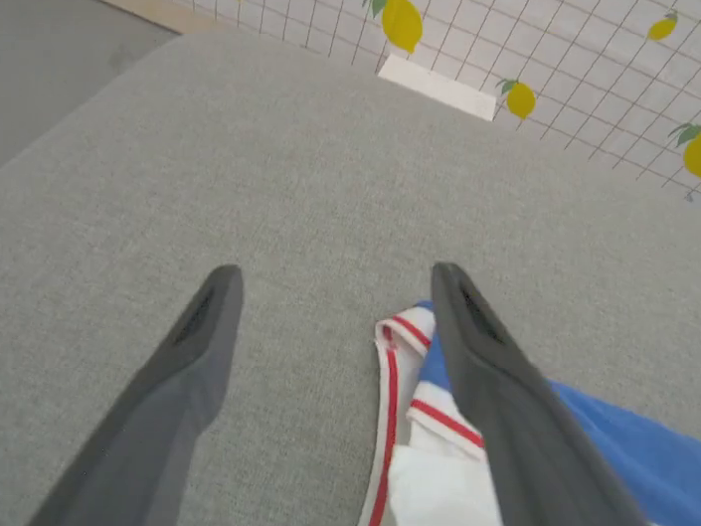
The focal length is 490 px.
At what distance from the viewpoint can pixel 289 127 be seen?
0.35m

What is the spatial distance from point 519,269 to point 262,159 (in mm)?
183

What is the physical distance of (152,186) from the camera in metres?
0.29

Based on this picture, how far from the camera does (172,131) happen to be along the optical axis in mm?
329

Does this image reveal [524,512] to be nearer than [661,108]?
Yes

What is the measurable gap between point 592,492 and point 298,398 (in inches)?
7.01

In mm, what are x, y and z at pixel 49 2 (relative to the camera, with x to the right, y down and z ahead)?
(-658, -571, 983)

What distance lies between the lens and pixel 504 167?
390mm

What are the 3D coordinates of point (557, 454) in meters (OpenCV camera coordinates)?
(0.029, 0.027, 0.070)

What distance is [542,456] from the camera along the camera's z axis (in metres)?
0.07

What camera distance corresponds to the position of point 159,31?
100.9 cm

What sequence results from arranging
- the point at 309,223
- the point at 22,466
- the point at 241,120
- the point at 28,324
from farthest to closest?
the point at 241,120
the point at 309,223
the point at 28,324
the point at 22,466

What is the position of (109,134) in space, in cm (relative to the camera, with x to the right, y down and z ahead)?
(-16.6, -8.9, 31.9)

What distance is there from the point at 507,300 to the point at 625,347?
2.98 inches

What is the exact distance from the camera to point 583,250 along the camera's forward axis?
344mm

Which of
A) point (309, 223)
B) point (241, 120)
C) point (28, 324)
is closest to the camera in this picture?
point (28, 324)

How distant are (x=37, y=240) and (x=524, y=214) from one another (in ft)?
1.03

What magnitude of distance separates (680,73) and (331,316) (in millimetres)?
844

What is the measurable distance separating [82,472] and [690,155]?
42.36 inches

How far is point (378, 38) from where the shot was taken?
35.44 inches

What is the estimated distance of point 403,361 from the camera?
0.830 feet

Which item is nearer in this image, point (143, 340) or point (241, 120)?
point (143, 340)
